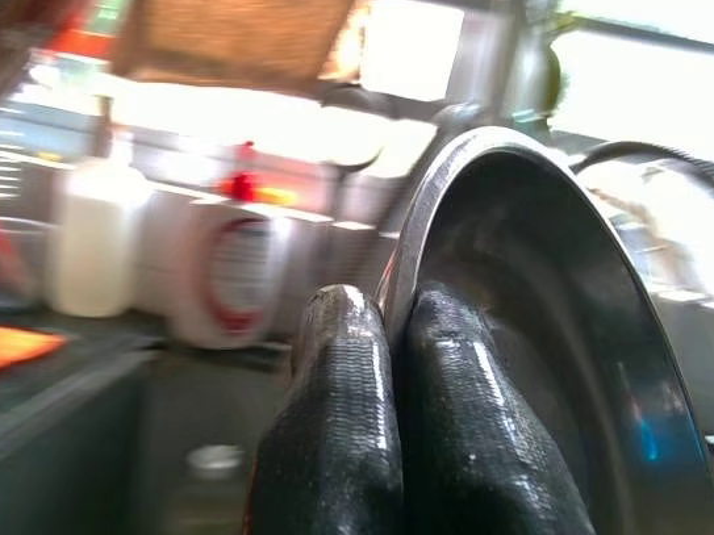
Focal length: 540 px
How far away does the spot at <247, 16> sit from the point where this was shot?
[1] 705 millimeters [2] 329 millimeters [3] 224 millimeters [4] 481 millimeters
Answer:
[4] 481 millimeters
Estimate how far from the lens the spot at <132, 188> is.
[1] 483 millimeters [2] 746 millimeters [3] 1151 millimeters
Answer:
[1] 483 millimeters
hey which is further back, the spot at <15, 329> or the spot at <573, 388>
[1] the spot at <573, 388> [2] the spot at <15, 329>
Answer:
[2] the spot at <15, 329>
